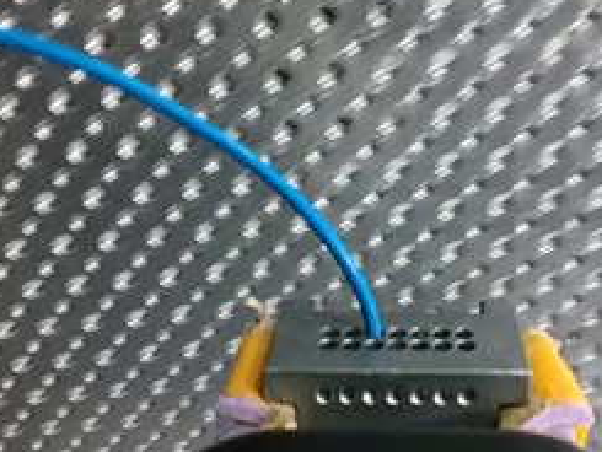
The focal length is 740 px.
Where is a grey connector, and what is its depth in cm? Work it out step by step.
Location: (394, 372)
Opposite edges: (264, 364), (527, 364)
Size in pixels = 527 − 264 = 263 px
Actual size ≈ 4.1 cm
Distance from the camera = focal length × actual size ÷ size in pixels = 740 × 4.1 ÷ 263 = 11.5 cm
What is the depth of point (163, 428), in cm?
36.2
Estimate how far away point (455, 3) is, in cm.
25.5
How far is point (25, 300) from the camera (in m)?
0.322
